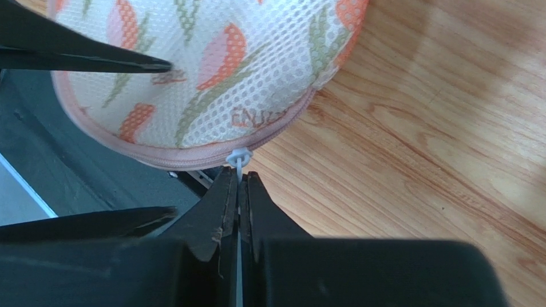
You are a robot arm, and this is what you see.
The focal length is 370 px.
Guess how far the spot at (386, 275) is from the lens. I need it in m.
0.034 m
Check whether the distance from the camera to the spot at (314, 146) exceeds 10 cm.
yes
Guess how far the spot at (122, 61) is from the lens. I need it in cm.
12.8 cm
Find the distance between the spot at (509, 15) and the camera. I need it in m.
0.136 m
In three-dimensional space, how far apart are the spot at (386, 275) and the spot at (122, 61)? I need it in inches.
4.8 in
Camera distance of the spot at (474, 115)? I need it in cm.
14.9 cm
